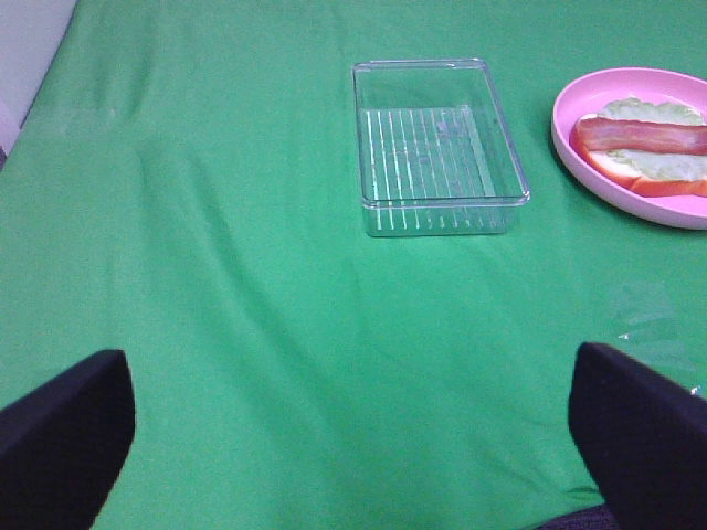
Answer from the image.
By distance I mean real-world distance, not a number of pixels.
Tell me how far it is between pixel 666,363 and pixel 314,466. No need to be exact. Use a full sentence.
The real-world distance between pixel 666,363 and pixel 314,466 is approximately 26 centimetres.
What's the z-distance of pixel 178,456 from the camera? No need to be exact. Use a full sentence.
Along the camera's viewing axis, pixel 178,456 is 35 centimetres out.
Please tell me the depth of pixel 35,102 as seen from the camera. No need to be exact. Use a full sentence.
From where the picture was taken, pixel 35,102 is about 56 centimetres away.
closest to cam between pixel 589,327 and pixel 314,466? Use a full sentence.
Comparing how far pixel 589,327 and pixel 314,466 are from the camera, the nearer is pixel 314,466.
